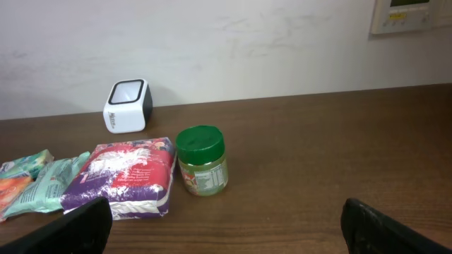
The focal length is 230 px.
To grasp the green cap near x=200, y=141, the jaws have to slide left.
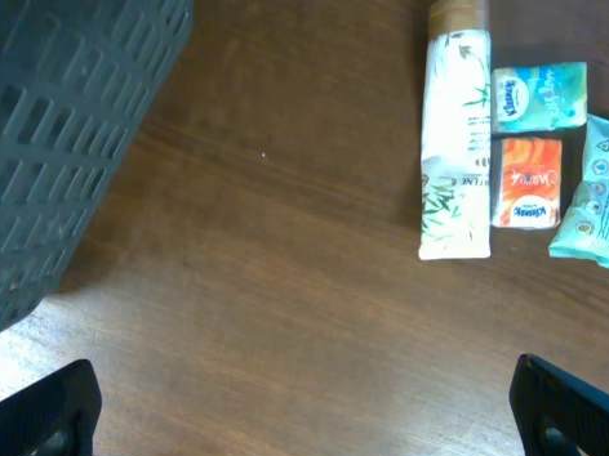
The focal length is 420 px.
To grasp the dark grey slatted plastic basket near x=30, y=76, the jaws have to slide left.
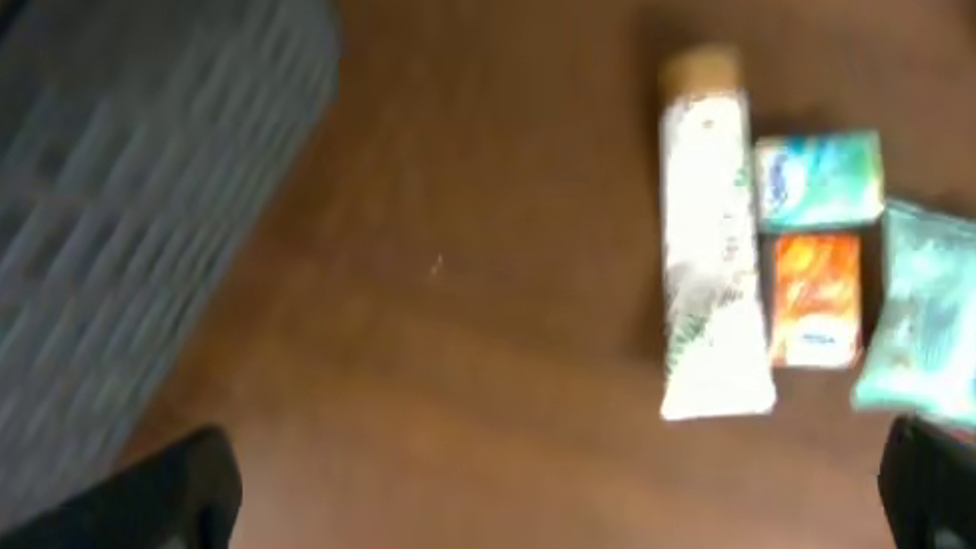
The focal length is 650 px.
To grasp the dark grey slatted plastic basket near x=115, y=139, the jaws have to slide left.
